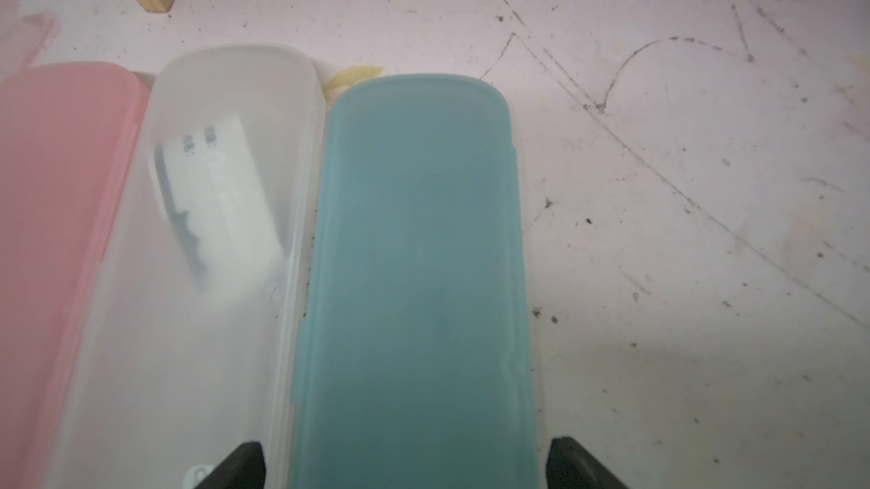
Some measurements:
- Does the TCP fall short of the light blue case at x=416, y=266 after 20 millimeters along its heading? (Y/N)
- Y
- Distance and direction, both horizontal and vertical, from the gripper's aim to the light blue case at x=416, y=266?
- Right: 4 millimeters, up: 36 millimeters
